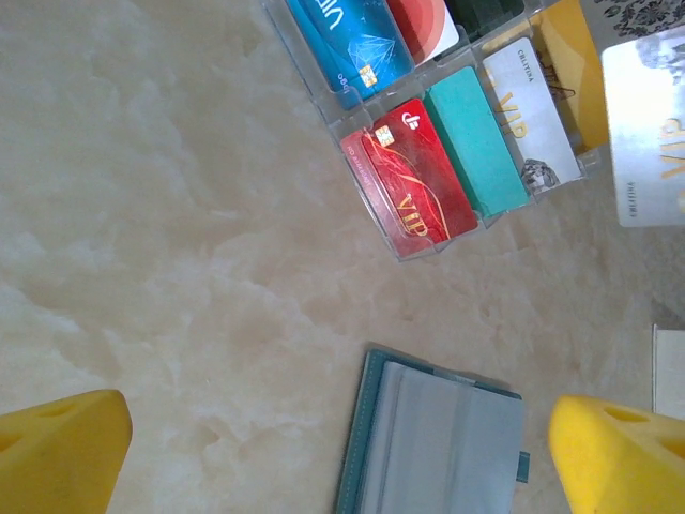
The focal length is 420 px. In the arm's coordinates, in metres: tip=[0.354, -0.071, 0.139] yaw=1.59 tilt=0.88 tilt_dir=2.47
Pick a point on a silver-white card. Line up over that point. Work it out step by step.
Silver-white card: pixel (648, 129)
Going straight down, the gripper lands at: (171, 372)
Gap right in the picture: about 0.153 m
Gap up in the picture: about 0.108 m
Picture right, in the arm's axes = (cos(yaw), sin(yaw)) = (cos(1.59), sin(1.59)) = (-0.019, 1.000)
Picture up, in the arm's axes = (-sin(yaw), cos(yaw)) = (-1.000, -0.019)
Move = gap right * picture right + gap up * picture up = 0.153 * (-0.019, 1.000) + 0.108 * (-1.000, -0.019) = (-0.111, 0.151) m
New position = tip + move = (0.354, -0.071) + (-0.111, 0.151) = (0.243, 0.080) m
Length of the move = sqrt((-0.111)^2 + 0.151^2) = 0.187 m
Lined up already (within 0.02 m)? 0.187 >= 0.02, so no
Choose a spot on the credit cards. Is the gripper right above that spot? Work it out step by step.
Credit cards: pixel (417, 182)
Going straight down, the gripper lands at: (171, 372)
Gap right in the picture: about 0.126 m
Gap up in the picture: about 0.110 m
Picture right, in the arm's axes = (cos(yaw), sin(yaw)) = (cos(1.59), sin(1.59)) = (-0.019, 1.000)
Picture up, in the arm's axes = (-sin(yaw), cos(yaw)) = (-1.000, -0.019)
Move = gap right * picture right + gap up * picture up = 0.126 * (-0.019, 1.000) + 0.110 * (-1.000, -0.019) = (-0.112, 0.124) m
New position = tip + move = (0.354, -0.071) + (-0.112, 0.124) = (0.242, 0.053) m
Length of the move = sqrt((-0.112)^2 + 0.124^2) = 0.167 m
Lined up (within 0.02 m)? 0.167 >= 0.02, so no
